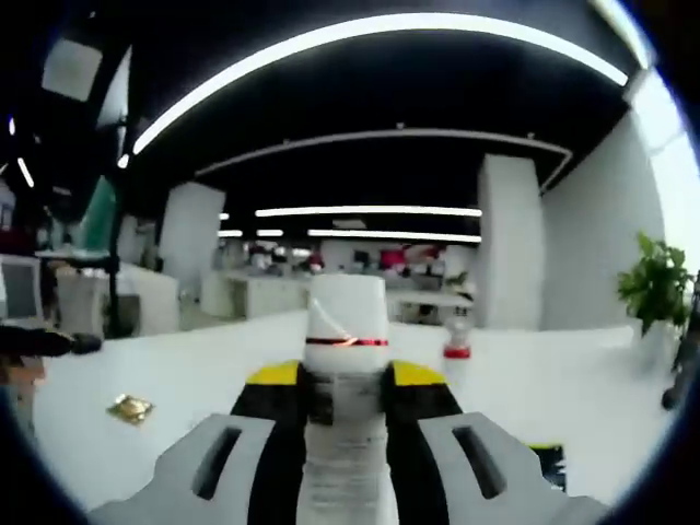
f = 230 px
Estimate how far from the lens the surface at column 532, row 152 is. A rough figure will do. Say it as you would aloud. two hundred three centimetres
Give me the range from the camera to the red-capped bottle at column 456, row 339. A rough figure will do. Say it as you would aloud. twenty-five centimetres
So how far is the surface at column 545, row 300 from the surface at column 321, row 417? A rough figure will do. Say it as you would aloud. three hundred ninety-four centimetres
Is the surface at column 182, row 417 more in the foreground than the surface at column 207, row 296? yes
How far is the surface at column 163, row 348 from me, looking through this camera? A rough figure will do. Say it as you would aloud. thirty-nine centimetres
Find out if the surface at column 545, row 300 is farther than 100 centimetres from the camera yes
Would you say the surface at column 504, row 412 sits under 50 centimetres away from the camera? yes
